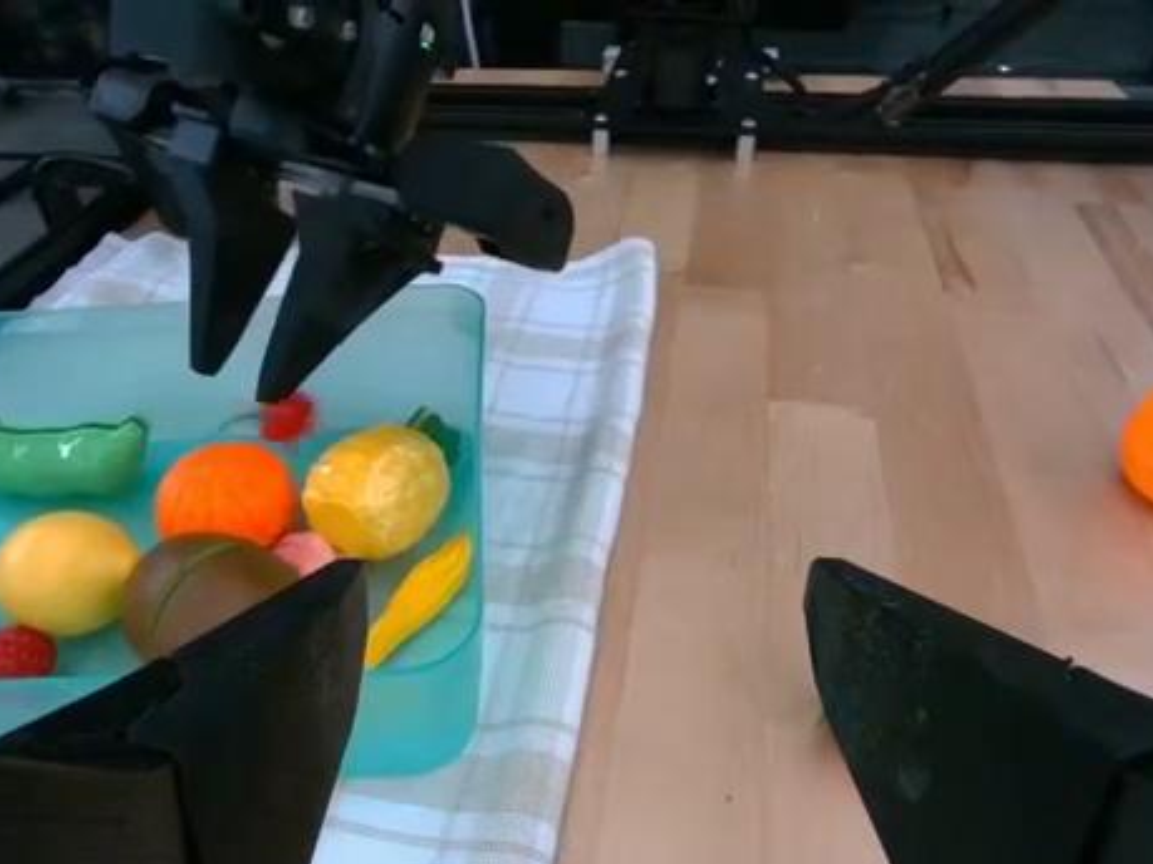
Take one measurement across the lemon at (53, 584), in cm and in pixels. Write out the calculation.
True size ≈ 4.0 cm
Endpoints: (37, 627), (80, 514)
Apparent size = sqrt((80 - 37)^2 + (627 - 514)^2) = 121 px
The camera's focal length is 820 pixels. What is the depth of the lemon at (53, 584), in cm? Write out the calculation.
Distance = focal length * true size / apparent size = 820 * 4.0 / 121 = 27.1 cm
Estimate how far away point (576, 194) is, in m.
0.561
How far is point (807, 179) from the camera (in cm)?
55.9
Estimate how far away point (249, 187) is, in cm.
28.0
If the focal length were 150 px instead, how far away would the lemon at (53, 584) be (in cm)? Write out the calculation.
Distance = focal length * true size / apparent size = 150 * 4.0 / 121 = 5.0 cm
